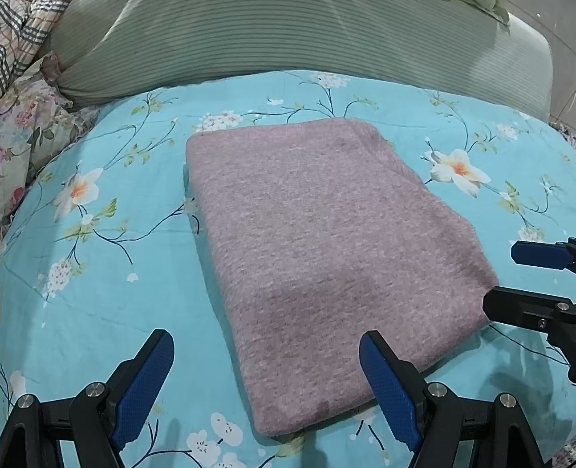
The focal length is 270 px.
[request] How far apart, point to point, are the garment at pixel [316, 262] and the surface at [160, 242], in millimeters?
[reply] approx 162 millimeters
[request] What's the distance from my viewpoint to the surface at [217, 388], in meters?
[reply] About 0.17 meters from the camera.
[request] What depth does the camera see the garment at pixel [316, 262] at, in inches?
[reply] Depth: 8 inches.
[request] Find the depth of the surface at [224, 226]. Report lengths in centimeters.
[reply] That's 21 centimeters.
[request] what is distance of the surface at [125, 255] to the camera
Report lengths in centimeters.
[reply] Approximately 24 centimeters.
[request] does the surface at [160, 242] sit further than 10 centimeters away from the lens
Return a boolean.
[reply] True
